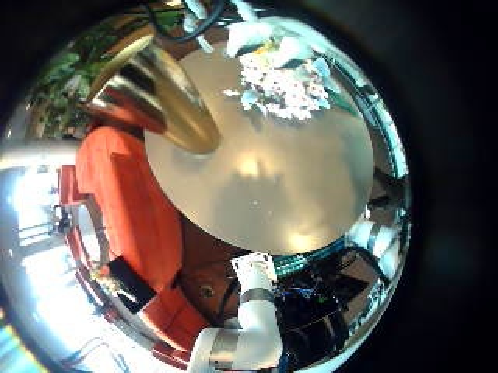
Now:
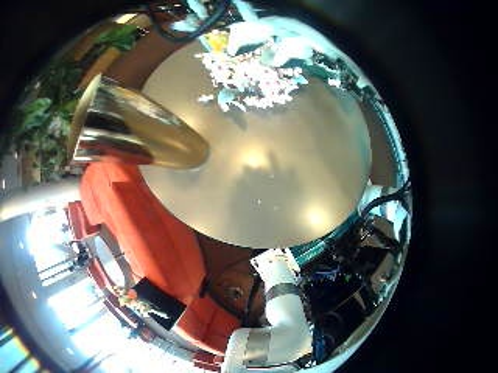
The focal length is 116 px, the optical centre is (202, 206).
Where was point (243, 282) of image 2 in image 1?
[216, 282]
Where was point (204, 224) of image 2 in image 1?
[195, 210]
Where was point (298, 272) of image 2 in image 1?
[274, 283]
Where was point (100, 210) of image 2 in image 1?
[92, 179]
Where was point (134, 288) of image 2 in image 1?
[108, 264]
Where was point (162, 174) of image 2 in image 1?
[166, 154]
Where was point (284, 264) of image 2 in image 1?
[263, 271]
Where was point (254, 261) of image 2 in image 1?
[235, 262]
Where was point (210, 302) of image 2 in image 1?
[180, 295]
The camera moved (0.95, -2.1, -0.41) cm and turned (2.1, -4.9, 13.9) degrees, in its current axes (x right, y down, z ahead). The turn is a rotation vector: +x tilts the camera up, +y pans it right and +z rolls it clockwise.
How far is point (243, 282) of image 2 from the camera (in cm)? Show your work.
In image 1: (216, 282)
Lens distortion: too large to triangulate
Depth by eye ≈ 117.7 cm
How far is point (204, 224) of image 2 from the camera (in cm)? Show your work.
In image 1: (195, 210)
Lens distortion: small
With the camera's turn undone = (195, 210) rotated by (-2.1, 4.9, -13.9) degrees = (207, 215)
Parallax in y = 215 − 224 = -9 px, too small to triangulate
Depth by eye ≈ 33.5 cm
